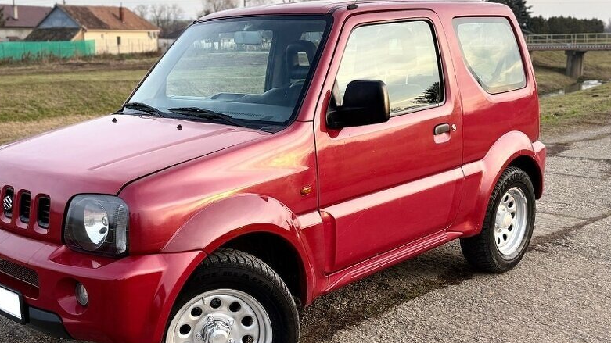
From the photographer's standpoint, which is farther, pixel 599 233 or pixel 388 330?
pixel 599 233

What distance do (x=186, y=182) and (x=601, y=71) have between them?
66678 millimetres

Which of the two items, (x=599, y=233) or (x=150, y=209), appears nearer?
(x=150, y=209)

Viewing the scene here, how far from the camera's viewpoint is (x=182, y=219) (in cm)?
292

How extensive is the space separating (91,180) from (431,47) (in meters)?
2.41

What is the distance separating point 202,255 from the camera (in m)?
2.95

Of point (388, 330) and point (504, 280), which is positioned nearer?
point (388, 330)

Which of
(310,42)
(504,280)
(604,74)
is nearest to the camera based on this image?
(310,42)

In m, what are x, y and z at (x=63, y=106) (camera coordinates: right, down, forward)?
(-9.23, -2.48, 25.78)

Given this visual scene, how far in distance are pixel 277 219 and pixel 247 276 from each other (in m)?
0.33

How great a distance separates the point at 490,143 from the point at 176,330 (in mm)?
2674

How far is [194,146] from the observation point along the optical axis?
10.6 feet

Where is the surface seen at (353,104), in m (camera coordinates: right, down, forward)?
(0.24, -0.34, 3.52)

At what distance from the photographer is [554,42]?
225ft

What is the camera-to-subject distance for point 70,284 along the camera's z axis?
2847 mm

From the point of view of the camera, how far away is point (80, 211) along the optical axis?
2.85 m

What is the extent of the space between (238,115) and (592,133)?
9.48m

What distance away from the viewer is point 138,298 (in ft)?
9.09

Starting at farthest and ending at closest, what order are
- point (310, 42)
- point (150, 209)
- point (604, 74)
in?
point (604, 74), point (310, 42), point (150, 209)

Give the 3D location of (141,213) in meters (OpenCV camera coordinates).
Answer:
(-0.68, 0.17, 2.80)

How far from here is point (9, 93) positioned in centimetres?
2569

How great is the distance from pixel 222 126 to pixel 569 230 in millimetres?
3863

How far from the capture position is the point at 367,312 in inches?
170
